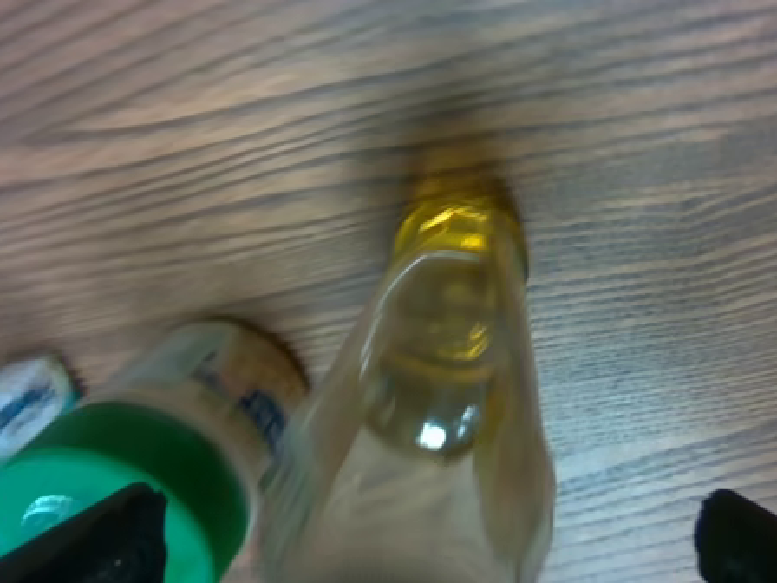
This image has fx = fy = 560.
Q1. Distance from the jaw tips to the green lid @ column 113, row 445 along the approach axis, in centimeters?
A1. 4.2 cm

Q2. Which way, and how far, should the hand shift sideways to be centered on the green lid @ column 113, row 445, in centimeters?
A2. 8.5 cm left

